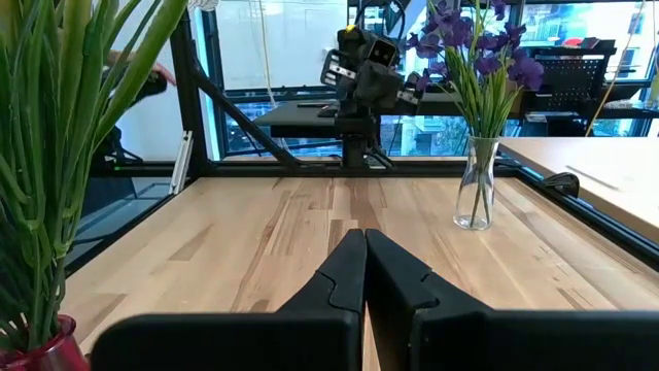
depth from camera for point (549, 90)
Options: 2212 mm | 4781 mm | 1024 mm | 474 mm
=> 2212 mm
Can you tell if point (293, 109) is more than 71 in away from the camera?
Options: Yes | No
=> No
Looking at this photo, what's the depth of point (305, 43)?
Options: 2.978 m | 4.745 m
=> 2.978 m
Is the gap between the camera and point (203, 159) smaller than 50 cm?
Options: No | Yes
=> No
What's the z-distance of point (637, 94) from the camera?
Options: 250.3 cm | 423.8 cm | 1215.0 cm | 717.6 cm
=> 250.3 cm
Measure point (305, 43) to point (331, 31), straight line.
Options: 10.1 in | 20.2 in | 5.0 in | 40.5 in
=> 10.1 in
